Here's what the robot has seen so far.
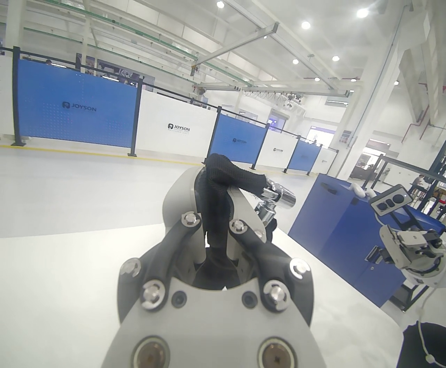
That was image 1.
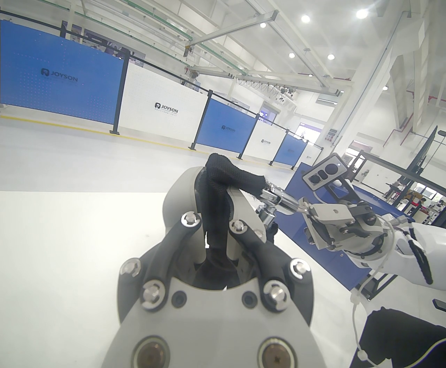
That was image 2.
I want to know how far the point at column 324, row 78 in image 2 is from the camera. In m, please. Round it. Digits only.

4.5

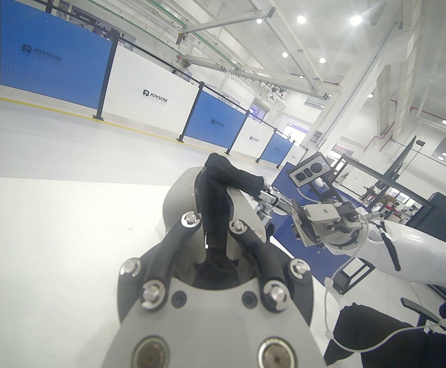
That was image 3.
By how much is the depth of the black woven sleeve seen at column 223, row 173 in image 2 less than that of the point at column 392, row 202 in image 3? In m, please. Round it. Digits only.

3.1

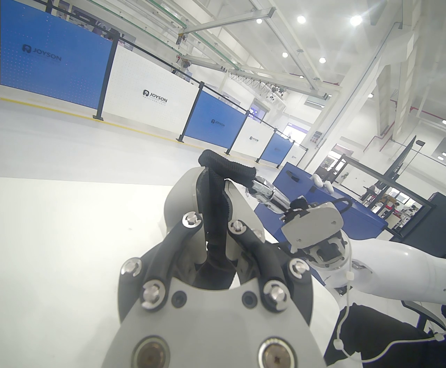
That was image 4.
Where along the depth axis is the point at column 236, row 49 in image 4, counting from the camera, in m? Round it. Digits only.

5.9

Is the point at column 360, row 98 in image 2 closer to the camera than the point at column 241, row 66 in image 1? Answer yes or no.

Yes

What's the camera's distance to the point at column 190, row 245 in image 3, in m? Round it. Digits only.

0.1

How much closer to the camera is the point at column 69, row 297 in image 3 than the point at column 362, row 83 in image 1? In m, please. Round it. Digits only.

3.6

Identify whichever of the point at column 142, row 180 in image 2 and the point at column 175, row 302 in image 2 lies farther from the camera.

point at column 142, row 180 in image 2

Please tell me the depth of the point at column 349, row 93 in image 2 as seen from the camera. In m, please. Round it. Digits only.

4.0

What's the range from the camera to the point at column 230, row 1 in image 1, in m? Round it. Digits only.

3.0

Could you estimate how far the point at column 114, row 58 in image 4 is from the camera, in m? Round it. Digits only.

2.3

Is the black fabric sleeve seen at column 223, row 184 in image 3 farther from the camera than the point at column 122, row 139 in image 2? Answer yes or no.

No

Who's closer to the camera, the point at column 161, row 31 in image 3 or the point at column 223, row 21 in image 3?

point at column 223, row 21 in image 3

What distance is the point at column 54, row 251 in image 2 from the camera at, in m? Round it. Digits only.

0.3

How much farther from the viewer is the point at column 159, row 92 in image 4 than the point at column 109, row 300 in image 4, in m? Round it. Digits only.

2.7

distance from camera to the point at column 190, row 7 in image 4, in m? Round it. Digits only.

4.6

